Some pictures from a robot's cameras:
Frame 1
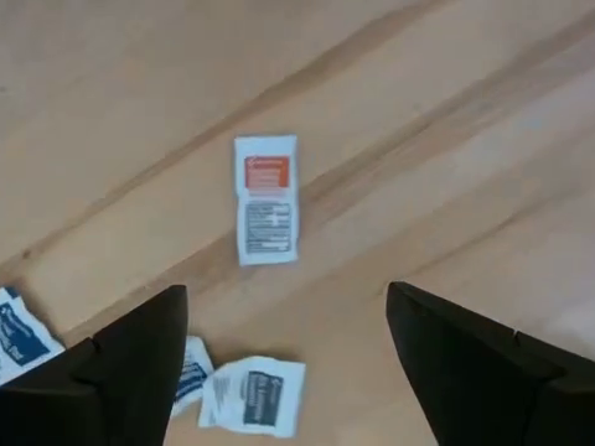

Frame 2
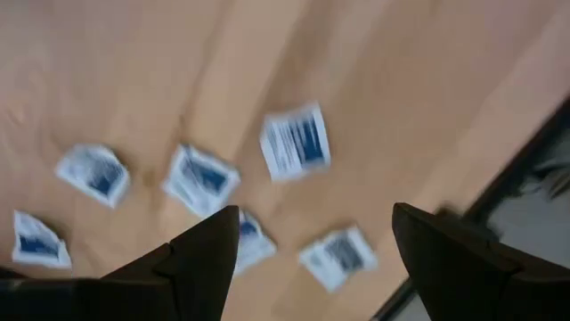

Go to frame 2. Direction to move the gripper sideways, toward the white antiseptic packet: left.
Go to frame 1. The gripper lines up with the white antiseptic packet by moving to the left.
